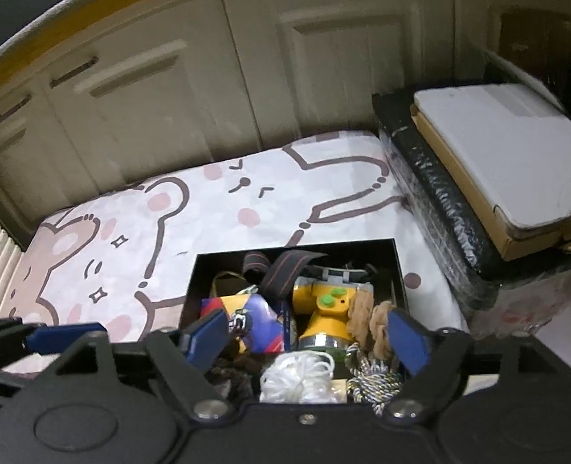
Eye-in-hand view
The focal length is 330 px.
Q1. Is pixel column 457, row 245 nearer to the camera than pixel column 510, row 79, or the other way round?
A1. Pixel column 457, row 245.

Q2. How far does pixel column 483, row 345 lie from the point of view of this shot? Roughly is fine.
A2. 7 centimeters.

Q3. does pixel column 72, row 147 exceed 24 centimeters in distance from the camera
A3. Yes.

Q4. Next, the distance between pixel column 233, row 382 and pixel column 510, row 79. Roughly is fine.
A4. 56 centimeters.

